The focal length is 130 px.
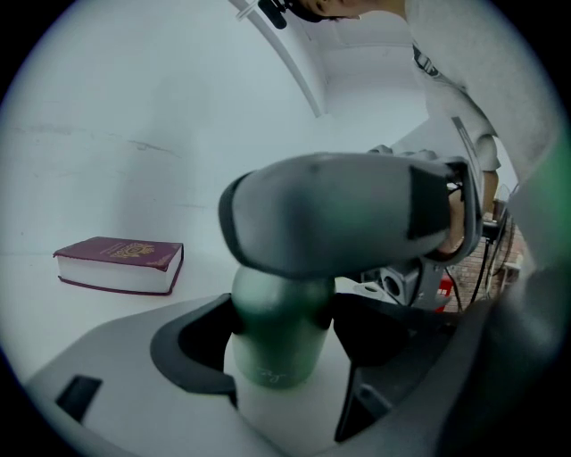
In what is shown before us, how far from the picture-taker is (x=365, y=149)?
4.145 feet

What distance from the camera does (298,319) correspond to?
8.3 centimetres

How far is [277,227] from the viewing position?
1.23 inches

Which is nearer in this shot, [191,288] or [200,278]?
[191,288]

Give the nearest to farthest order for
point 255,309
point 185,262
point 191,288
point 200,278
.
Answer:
point 255,309, point 191,288, point 200,278, point 185,262

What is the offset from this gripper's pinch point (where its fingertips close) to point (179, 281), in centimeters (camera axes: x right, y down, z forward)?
(-19.5, 4.1, 8.3)

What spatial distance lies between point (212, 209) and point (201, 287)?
33.7 centimetres

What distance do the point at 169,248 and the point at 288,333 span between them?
0.868ft

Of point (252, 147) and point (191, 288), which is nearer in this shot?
point (191, 288)

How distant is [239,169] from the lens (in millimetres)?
540

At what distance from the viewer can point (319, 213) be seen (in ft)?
0.099

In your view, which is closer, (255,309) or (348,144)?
(255,309)

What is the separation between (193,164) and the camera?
14.39 inches

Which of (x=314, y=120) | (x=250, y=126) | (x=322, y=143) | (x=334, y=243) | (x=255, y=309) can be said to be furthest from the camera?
(x=322, y=143)

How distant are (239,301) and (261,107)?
2.840 feet

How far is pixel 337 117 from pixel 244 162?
1628 millimetres

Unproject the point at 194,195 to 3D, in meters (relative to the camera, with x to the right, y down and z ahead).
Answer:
(-0.300, -0.108, 0.391)

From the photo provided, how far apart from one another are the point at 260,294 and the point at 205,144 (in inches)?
20.73

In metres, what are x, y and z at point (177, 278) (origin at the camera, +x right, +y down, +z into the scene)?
(-0.199, 0.092, 0.202)

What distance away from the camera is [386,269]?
0.294 ft

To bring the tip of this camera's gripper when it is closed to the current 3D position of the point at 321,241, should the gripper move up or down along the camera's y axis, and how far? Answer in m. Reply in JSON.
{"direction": "up", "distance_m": 0.050}

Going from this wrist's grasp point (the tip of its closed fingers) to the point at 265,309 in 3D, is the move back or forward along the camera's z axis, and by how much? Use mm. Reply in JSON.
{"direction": "back", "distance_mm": 29}

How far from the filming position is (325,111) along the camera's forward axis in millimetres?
1390

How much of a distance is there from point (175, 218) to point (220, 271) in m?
0.243

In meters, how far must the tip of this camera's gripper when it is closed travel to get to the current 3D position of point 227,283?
0.175

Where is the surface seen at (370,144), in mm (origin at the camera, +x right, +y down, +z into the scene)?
(962, -958, 1230)

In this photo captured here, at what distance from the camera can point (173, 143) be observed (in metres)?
0.294
